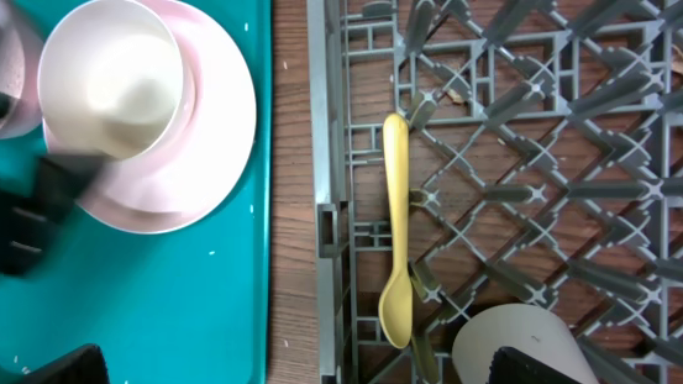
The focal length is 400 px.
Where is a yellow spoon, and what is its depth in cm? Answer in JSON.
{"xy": [397, 294], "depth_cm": 26.2}
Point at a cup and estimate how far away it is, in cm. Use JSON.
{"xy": [117, 88], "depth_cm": 33.9}
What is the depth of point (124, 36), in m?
0.332
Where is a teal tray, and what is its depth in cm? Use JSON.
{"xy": [134, 294], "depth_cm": 35.3}
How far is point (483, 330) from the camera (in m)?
0.248
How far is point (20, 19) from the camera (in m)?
0.323
